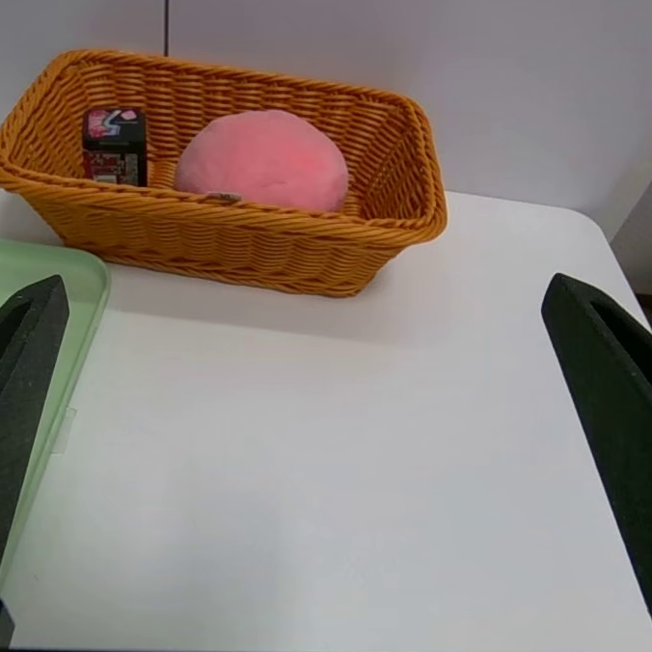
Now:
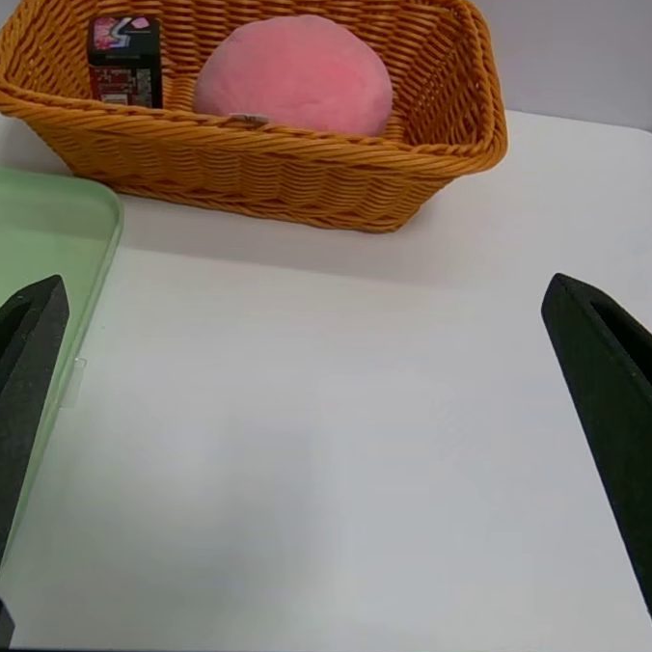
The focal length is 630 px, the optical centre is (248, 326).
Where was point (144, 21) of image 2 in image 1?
[132, 113]
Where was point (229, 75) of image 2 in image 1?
[206, 160]
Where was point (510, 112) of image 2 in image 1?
[449, 192]
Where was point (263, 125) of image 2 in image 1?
[237, 202]
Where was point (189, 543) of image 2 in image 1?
[171, 573]
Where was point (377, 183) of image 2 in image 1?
[337, 252]
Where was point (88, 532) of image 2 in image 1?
[77, 564]
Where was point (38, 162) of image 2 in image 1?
[32, 234]
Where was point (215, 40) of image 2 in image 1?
[193, 130]
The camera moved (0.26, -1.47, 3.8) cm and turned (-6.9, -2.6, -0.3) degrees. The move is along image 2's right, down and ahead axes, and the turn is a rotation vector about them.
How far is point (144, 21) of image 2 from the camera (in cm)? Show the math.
In image 1: (132, 113)
Lens distortion: small
Without the rotation = (132, 113) rotated by (6.9, 2.6, 0.3) degrees = (158, 26)
Disparity in x = 158 - 144 = 14 px
Pixels from centre = 158 - 248 = -90 px
Depth = (focal length * move right - pixels from centre * move ahead) / disparity = (630 * 0.26 - (-90) * 3.8) / 14 = (163.8 - (-342)) / 14 = 505.8 / 14 = 36.1 cm
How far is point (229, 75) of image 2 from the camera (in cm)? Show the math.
In image 1: (206, 160)
Lens distortion: small
Without the rotation = (206, 160) rotated by (6.9, 2.6, 0.3) degrees = (235, 76)
Disparity in x = 235 - 229 = 6 px, too small to triangulate
Estimated depth ≈ 35.0 cm
